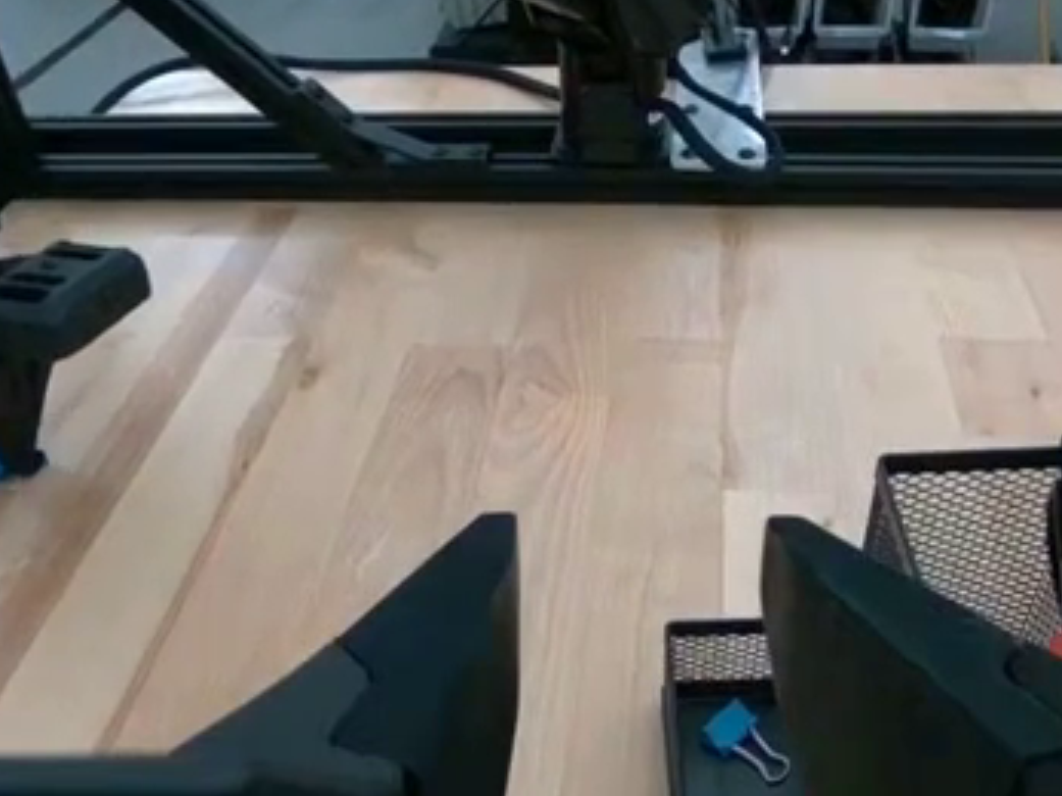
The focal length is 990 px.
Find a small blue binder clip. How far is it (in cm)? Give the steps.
Location: (729, 730)
Edge pixels: (714, 714), (781, 781)
Apparent span = √((781 - 714)² + (781 - 714)²) = 95 px
True span ≈ 2.6 cm
Depth = focal length · true span / apparent span = 990 · 2.6 / 95 = 27.1 cm
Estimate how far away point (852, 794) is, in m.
0.082
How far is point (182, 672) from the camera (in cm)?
32.3
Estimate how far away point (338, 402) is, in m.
0.424
